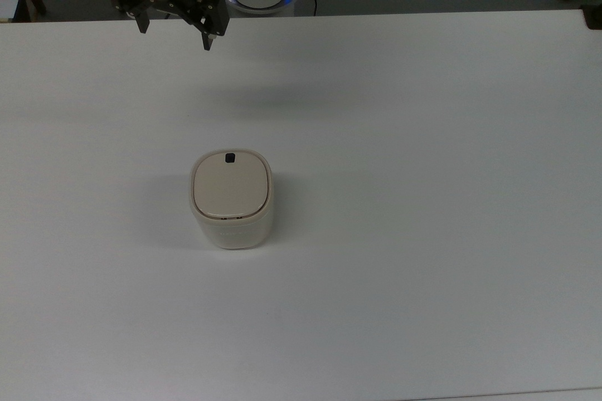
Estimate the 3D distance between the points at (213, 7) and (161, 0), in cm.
7.0
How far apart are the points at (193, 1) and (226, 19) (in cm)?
5.6
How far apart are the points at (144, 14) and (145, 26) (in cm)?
1.8
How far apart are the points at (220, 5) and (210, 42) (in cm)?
6.9
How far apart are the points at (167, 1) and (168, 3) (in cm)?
1.2
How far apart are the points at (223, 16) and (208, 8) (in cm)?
4.2
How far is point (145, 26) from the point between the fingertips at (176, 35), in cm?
4.3
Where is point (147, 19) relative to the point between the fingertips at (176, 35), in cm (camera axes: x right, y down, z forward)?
-3.9, -2.1, -0.5
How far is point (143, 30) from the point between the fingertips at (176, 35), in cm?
4.5
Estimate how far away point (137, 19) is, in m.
0.668
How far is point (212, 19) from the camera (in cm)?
62.6
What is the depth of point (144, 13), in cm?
67.7
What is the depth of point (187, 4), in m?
0.613
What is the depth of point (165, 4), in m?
0.623
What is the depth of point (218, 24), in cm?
63.2
